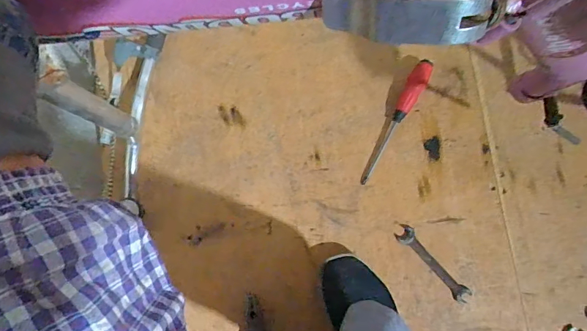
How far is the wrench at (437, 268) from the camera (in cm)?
65.0
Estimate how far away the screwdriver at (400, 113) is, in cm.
67.0
